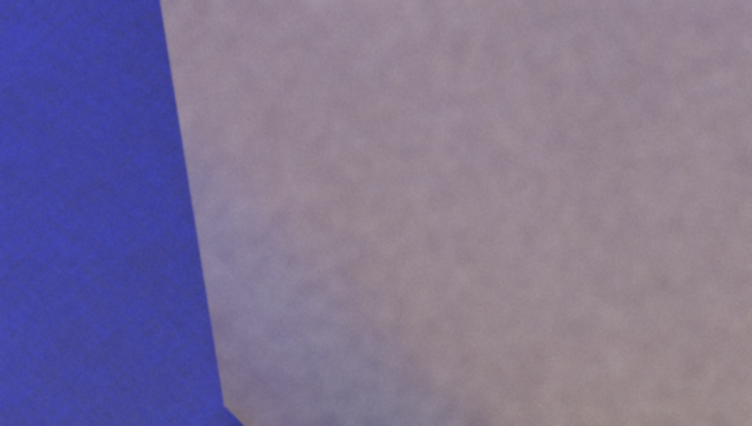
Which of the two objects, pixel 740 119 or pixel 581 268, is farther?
pixel 581 268

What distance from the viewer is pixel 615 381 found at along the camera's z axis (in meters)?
0.267

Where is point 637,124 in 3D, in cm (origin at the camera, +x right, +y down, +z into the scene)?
(3.1, -1.1, 22.4)

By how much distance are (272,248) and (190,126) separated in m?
0.027

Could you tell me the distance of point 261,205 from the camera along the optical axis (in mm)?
335

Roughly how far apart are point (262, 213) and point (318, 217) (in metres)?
0.022

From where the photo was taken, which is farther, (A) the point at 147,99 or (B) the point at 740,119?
(A) the point at 147,99

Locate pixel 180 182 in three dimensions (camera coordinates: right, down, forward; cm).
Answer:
(-4.8, -0.8, 46.3)

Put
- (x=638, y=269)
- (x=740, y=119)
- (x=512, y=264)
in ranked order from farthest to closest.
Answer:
(x=512, y=264)
(x=638, y=269)
(x=740, y=119)

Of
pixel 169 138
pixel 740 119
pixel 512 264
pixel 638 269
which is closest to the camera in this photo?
pixel 740 119

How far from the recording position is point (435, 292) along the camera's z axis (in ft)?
0.977

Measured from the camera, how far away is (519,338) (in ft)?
0.931

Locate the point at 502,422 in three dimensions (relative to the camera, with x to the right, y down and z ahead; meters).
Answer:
(0.021, 0.034, 0.307)

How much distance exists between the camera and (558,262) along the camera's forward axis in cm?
26.0

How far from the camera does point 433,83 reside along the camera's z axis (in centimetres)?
25.9

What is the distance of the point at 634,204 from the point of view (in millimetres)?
235

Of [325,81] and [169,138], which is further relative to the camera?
[169,138]

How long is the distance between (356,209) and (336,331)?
0.147ft

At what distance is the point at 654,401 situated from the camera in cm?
26.2

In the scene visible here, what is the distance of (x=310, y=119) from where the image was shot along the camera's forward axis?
297mm

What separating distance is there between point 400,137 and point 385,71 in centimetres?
1.3

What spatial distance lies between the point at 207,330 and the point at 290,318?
0.083m
